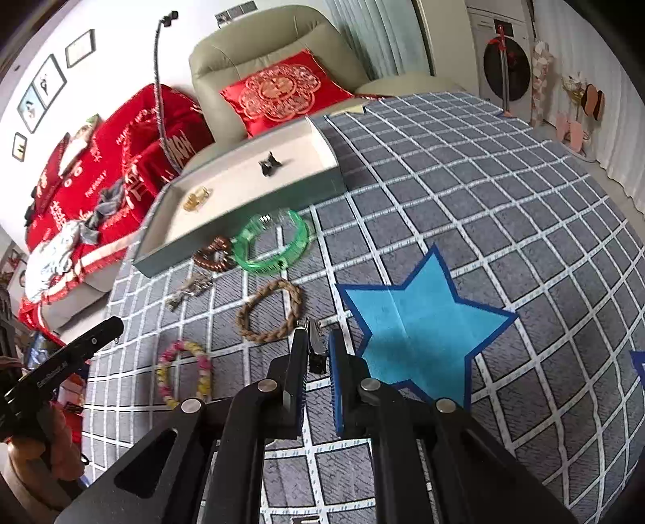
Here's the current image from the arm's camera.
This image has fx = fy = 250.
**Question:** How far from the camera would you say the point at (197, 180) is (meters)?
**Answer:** 0.404

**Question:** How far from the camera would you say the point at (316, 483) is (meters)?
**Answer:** 0.112

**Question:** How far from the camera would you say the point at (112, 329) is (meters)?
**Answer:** 0.161

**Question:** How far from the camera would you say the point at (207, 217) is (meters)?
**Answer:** 0.317

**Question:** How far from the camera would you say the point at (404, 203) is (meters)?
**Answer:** 0.219

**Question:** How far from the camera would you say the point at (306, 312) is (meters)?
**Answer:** 0.186

